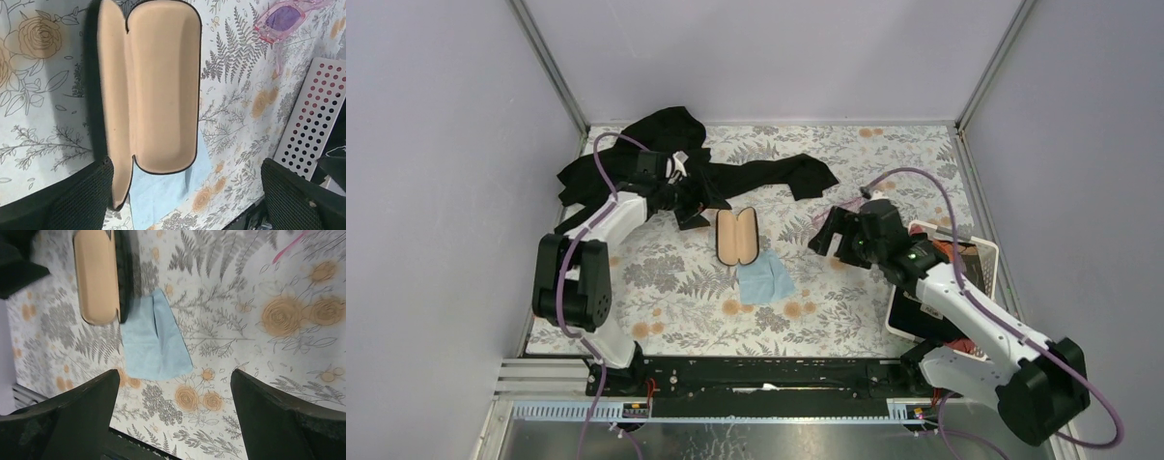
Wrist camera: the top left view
Prompt: left or right to line up w/ the white perforated basket at pixel <314, 114>?
Response: Right

Prompt: Do we move right or left to line up with the case at pixel <155, 84>?
Response: Left

Prompt: From the fingertips, how far forward (along the gripper axis) is the case at pixel <155, 84>? No need to be exact.
Response: 101 mm

Prompt: The blue cloth at pixel <164, 197> sits on which side of the fingers, left or right?
Response: Left

Prompt: The blue cloth at pixel <164, 197>: how far in front of the fingers, along the direction the hand points? No need to be exact.
Response: 71 mm

